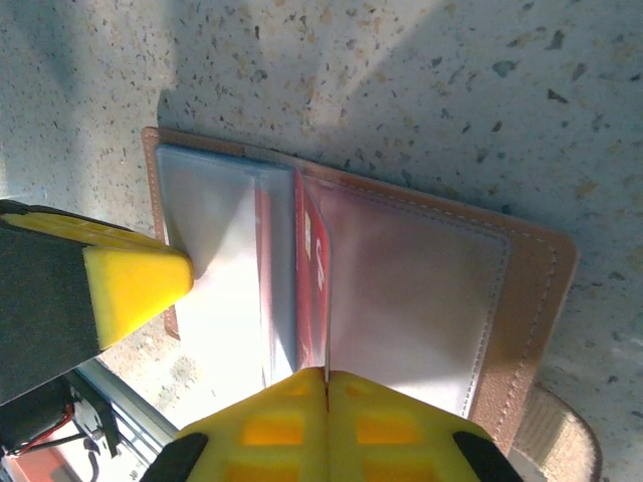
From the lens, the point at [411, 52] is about 3.6 inches away.
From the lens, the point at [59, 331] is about 4.8 inches away.
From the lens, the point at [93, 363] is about 13.4 inches away.
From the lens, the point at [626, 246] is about 3.1 inches away.
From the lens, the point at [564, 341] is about 3.6 inches away.
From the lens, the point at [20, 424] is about 14.2 inches away.
